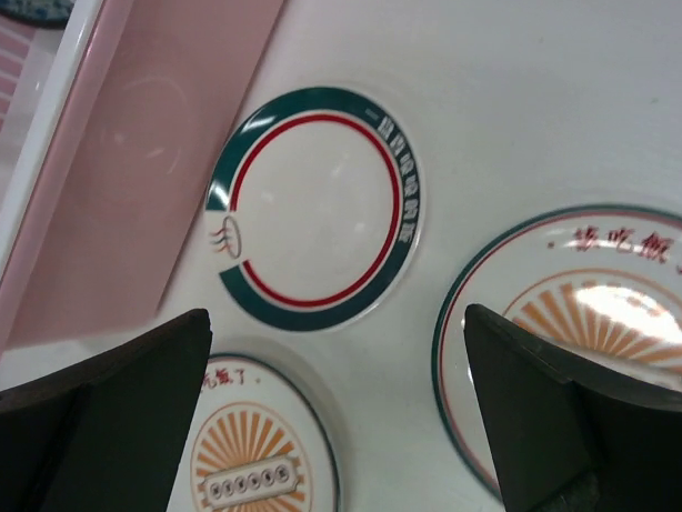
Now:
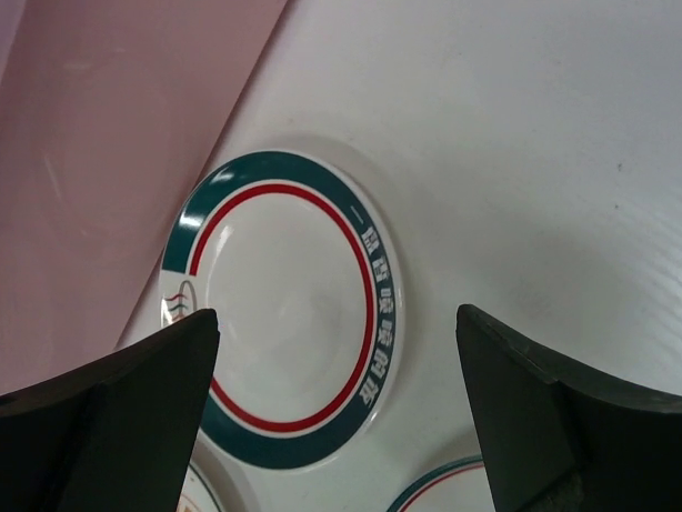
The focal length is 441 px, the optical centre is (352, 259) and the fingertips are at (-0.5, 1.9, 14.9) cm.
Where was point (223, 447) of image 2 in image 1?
[278, 326]
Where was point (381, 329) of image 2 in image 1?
[406, 186]
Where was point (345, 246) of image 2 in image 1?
[364, 145]
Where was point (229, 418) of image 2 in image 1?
[278, 307]
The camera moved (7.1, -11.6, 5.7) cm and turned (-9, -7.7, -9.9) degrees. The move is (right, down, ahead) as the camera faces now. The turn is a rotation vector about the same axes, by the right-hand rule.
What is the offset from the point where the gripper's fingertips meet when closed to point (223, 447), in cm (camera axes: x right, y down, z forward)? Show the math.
Match in image 1: (278, 326)
Lens distortion: small
With the camera's turn undone = (278, 326) rotated by (9, 7.7, 9.9) degrees = (334, 248)
Parallax in y = 248 − 447 = -199 px
Pixels from centre = 248 − 259 = -11 px
Depth = (focal length × move down − pixels from centre × move ahead) ÷ parallax = (441 × (-11.6) − (-11) × 5.7) ÷ (-199) = (-5115.6 − (-62.7)) ÷ (-199) = -5052.9 ÷ (-199) = 25.4 cm
Right of the camera = (x − centre x) × depth ÷ focal length = (223 − 352) × 25.4 ÷ 441 = -7.4 cm
Down from the camera = (y − centre y) × depth ÷ focal length = (447 − 259) × 25.4 ÷ 441 = 10.8 cm
From the fingertips = (right, down, depth) − fingertips = (-7.4, 10.8, 25.4) − (-0.5, 1.9, 14.9) = (-6.9, 8.9, 10.5) cm
Between the fingers? no
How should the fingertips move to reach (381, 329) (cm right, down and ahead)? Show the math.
Match in image 1: (406, 186)
Lens distortion: small
With the camera's turn undone = (406, 186) rotated by (9, 7.7, 9.9) degrees = (490, 126)
Parallax in y = 126 − 329 = -203 px
Pixels from centre = 126 − 259 = -133 px
Depth = (focal length × move down − pixels from centre × move ahead) ÷ parallax = (441 × (-11.6) − (-133) × 5.7) ÷ (-203) = (-5115.6 − (-758.1)) ÷ (-203) = -4357.5 ÷ (-203) = 21.5 cm
Right of the camera = (x − centre x) × depth ÷ focal length = (381 − 352) × 21.5 ÷ 441 = 1.4 cm
Down from the camera = (y − centre y) × depth ÷ focal length = (329 − 259) × 21.5 ÷ 441 = 3.4 cm
From the fingertips = (right, down, depth) − fingertips = (1.4, 3.4, 21.5) − (-0.5, 1.9, 14.9) = (1.9, 1.5, 6.6) cm
Between the fingers? no
